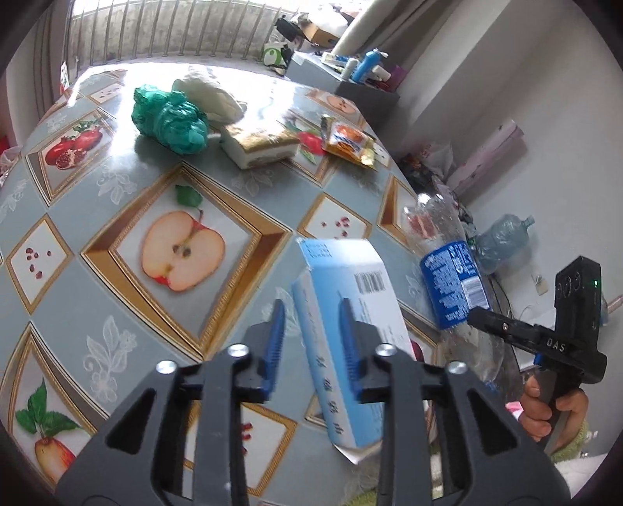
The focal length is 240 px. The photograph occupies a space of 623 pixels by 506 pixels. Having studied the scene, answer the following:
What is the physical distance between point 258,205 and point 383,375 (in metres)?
0.179

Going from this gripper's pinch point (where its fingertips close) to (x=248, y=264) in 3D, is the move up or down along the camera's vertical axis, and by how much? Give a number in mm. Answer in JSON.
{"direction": "up", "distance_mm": 22}

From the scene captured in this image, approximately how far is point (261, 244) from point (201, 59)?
7.065 feet

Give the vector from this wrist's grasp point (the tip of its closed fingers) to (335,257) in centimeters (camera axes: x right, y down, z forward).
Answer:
(1.7, -2.8, 4.8)

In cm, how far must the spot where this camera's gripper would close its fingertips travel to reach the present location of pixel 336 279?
4.3

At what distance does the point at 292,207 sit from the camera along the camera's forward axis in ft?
0.744

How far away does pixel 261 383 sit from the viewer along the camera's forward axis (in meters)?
0.065

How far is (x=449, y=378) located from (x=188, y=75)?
1.011 feet

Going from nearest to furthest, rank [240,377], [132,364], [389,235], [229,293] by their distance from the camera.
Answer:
[240,377] < [132,364] < [229,293] < [389,235]

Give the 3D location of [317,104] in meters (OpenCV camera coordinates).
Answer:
(0.007, -0.260, 0.382)

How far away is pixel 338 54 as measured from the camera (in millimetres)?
1033

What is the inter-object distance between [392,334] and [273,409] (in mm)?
100

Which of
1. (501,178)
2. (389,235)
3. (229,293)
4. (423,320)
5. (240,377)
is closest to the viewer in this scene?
(240,377)

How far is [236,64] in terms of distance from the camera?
1.491 metres

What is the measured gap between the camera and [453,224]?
0.215 metres

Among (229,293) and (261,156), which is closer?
(229,293)

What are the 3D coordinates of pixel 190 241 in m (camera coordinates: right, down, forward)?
(-0.095, -0.005, 0.167)

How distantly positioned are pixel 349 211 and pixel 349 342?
0.185 metres

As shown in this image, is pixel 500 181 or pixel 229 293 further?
pixel 500 181

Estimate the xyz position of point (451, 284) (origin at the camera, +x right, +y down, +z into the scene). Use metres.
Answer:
(0.137, 0.036, 0.206)

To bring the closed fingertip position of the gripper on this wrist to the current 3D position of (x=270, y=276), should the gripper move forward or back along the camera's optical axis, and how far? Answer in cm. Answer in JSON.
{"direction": "forward", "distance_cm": 5.1}

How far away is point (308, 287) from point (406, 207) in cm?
21.8

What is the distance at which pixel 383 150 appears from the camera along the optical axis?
0.384 meters

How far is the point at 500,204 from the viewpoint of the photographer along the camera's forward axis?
1.300 meters

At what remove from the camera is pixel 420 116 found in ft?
3.805

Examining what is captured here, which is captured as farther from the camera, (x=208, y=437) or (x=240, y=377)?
(x=240, y=377)

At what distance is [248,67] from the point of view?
152.5cm
